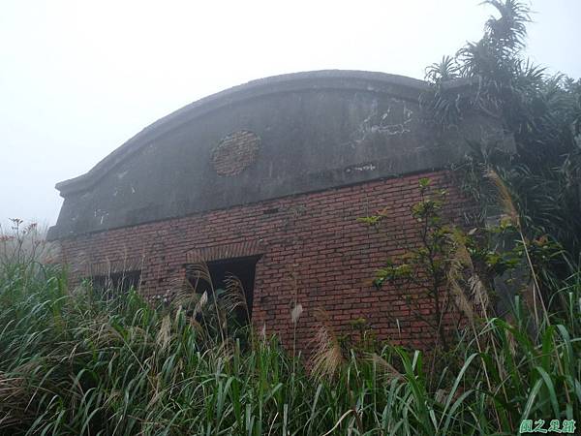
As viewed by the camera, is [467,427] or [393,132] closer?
[467,427]

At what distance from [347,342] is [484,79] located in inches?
154

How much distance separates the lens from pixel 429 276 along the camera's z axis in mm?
4098

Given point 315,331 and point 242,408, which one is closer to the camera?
point 242,408

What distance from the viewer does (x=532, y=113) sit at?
20.0 ft

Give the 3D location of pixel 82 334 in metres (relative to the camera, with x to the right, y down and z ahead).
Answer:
(-1.95, 1.10, 4.27)

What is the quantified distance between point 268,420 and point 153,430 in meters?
0.86

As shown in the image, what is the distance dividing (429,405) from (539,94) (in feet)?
16.9

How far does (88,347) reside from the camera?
404 cm

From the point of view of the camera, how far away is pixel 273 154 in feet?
23.8

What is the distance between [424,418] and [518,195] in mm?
3537

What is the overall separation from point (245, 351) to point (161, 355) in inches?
53.3

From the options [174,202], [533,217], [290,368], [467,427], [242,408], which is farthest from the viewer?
[174,202]

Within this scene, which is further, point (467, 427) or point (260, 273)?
point (260, 273)

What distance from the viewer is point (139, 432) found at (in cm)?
334

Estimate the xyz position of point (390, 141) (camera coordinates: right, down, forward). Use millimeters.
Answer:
(1389, -1053, 6305)

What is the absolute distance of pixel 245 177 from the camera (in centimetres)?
732

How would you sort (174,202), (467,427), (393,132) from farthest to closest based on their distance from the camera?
(174,202)
(393,132)
(467,427)

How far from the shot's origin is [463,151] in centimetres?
576

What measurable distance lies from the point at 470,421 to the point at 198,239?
5.15 metres

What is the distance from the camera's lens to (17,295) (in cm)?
467

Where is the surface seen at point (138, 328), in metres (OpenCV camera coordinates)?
(-1.37, 1.00, 4.11)

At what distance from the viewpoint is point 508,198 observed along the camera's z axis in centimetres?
302
